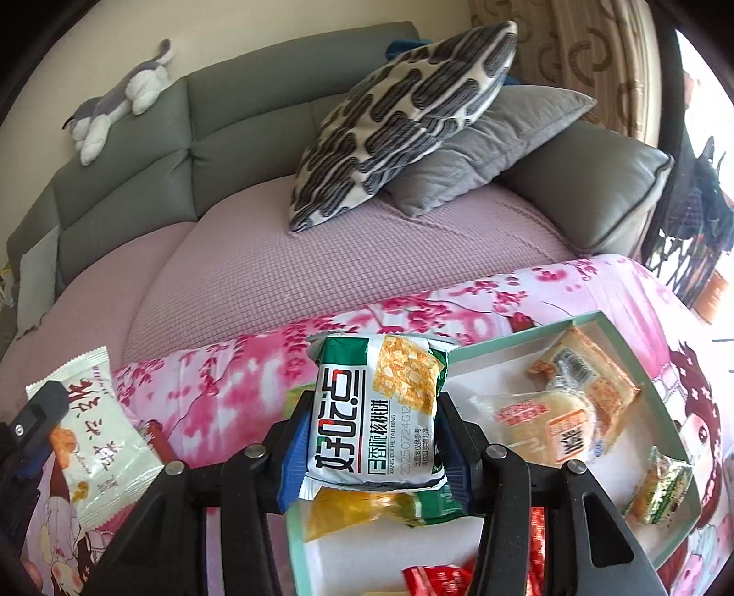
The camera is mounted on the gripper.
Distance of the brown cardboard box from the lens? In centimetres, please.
brown cardboard box not visible
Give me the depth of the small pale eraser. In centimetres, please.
not in view
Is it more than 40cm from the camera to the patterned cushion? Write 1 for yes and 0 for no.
0
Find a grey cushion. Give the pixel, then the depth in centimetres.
(486, 142), 32.3cm
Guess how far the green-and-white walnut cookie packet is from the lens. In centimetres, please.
10.1cm
